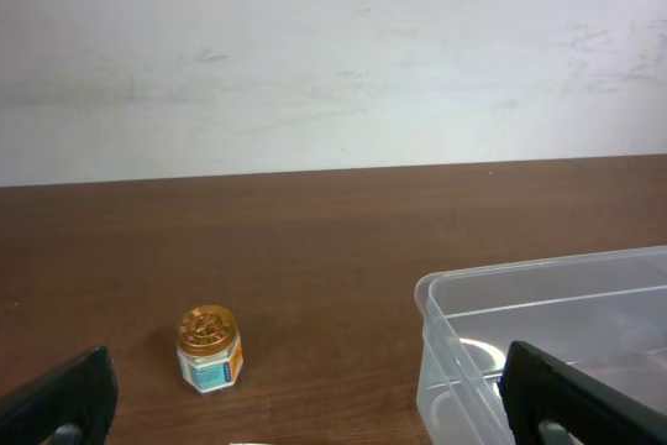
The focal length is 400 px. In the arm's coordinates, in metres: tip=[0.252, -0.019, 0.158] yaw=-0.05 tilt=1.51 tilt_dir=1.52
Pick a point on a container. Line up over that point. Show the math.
Container: at (605, 308)
Spot straight below the gripper: below the image
Error right in the image ≈ 0.208 m
Error up in the image ≈ 0.147 m
Image right, in the arm's axes = (cos(yaw), sin(yaw)) = (cos(-0.05), sin(-0.05)) = (0.999, -0.050)
Image up, in the arm's axes = (-sin(yaw), cos(yaw)) = (0.050, 0.999)
Move = error right · image right + error up · image up = 0.208 · (0.999, -0.050) + 0.147 · (0.050, 0.999) = (0.215, 0.136) m
New position = tip + move = (0.252, -0.019) + (0.215, 0.136) = (0.467, 0.117) m
Length of the move = √(0.215² + 0.136²) = 0.254 m
Lined up before moving (within 0.02 m)? 0.254 ≥ 0.02, so no
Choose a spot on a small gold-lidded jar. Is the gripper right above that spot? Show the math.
Small gold-lidded jar: at (208, 334)
Spot straight below the gripper: below the image
Error right in the image ≈ -0.067 m
Error up in the image ≈ 0.128 m
Image right, in the arm's axes = (cos(yaw), sin(yaw)) = (cos(-0.05), sin(-0.05)) = (0.999, -0.050)
Image up, in the arm's axes = (-sin(yaw), cos(yaw)) = (0.050, 0.999)
Move = error right · image right + error up · image up = -0.067 · (0.999, -0.050) + 0.128 · (0.050, 0.999) = (-0.061, 0.131) m
New position = tip + move = (0.252, -0.019) + (-0.061, 0.131) = (0.191, 0.112) m
Length of the move = √((-0.061)² + 0.131²) = 0.145 m
Lined up (within 0.02 m)? 0.145 ≥ 0.02, so no
